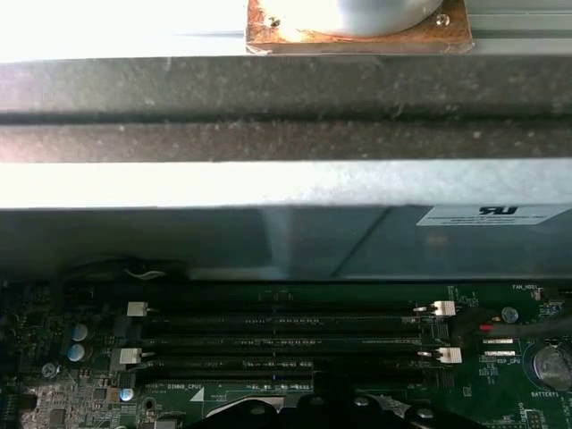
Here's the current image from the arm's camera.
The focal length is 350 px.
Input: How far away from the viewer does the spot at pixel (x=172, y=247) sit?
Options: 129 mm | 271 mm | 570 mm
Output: 129 mm
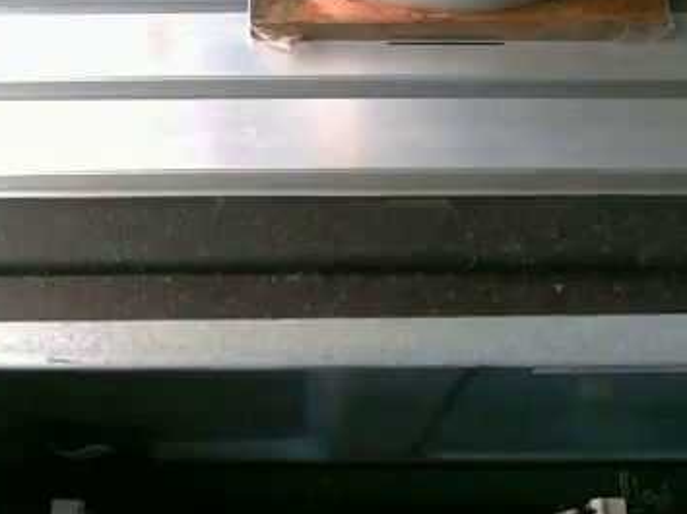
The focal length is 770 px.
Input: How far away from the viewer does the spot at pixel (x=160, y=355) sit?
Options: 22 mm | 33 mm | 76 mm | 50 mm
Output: 76 mm
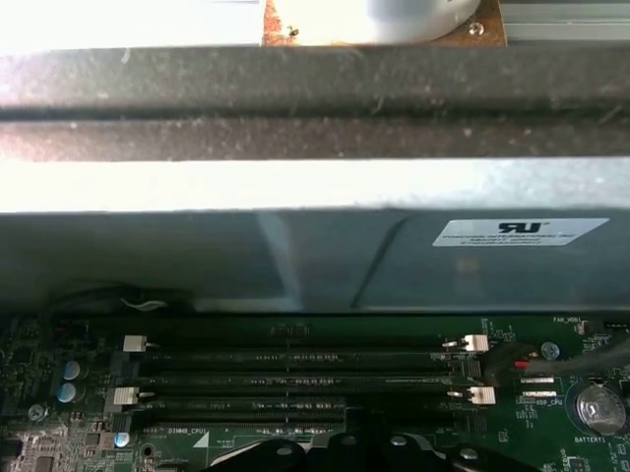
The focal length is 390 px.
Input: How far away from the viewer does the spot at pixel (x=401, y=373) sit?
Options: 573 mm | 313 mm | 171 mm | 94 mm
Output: 171 mm
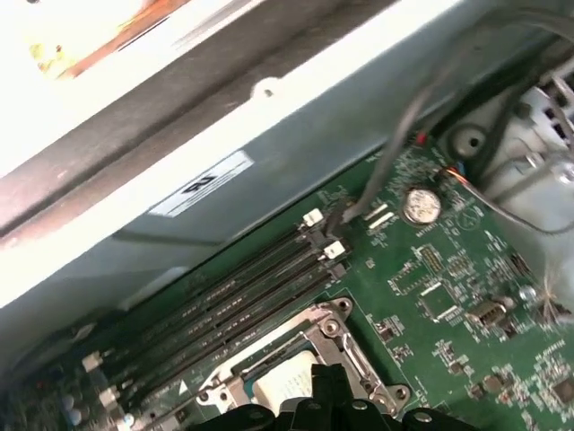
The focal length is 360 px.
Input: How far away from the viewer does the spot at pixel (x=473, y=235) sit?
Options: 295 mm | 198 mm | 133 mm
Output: 198 mm
